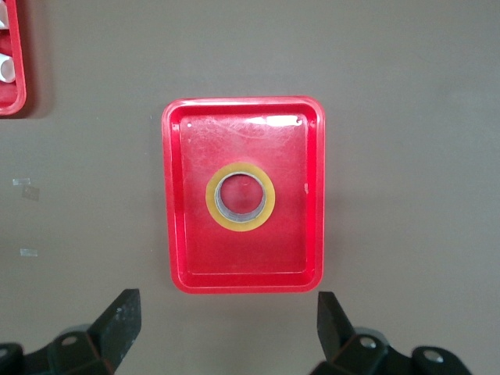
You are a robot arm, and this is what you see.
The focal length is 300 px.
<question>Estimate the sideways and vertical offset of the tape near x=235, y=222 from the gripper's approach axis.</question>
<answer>You'd move 1.3 cm left and 3.3 cm down.</answer>
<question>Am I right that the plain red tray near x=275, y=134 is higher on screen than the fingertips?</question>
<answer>Yes.</answer>
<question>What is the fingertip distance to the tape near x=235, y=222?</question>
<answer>Approximately 32.8 cm.</answer>
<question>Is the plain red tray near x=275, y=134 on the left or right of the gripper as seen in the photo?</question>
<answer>That's right.</answer>
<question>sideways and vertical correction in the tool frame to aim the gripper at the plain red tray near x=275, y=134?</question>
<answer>It's 5.4 cm right and 11.0 cm up.</answer>
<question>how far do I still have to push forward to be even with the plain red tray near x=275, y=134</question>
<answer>I'd say 37.0 cm.</answer>
